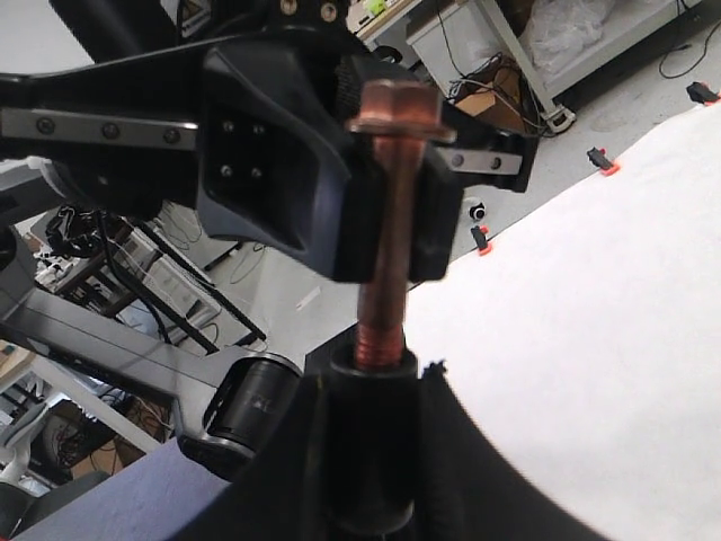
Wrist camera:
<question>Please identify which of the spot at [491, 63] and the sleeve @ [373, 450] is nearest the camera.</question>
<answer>the sleeve @ [373, 450]</answer>
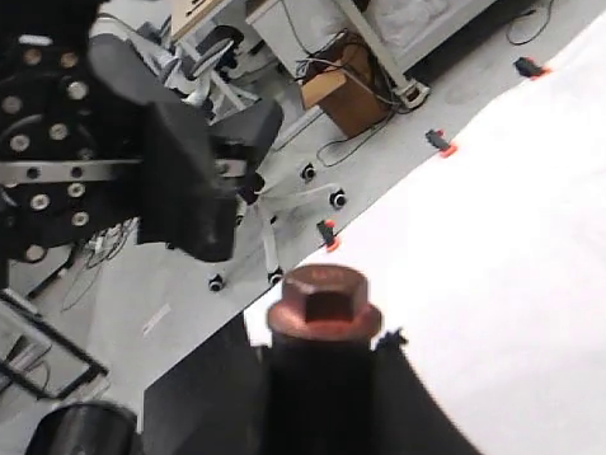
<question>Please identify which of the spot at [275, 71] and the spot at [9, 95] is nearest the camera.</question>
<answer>the spot at [9, 95]</answer>
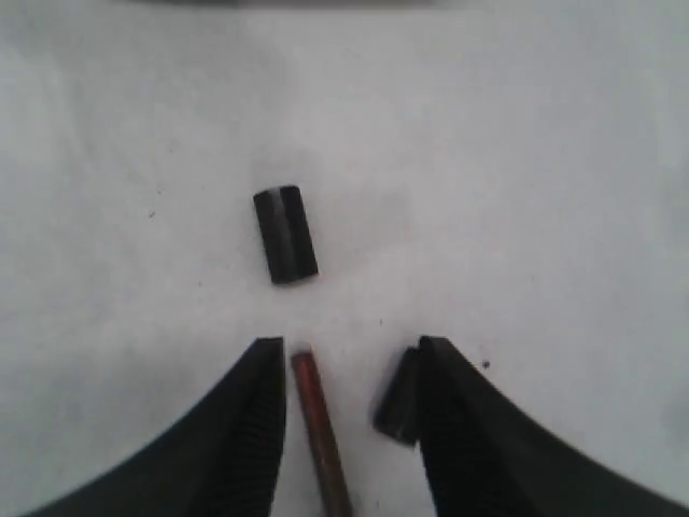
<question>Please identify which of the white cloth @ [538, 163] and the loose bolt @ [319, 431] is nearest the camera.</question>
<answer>the loose bolt</answer>
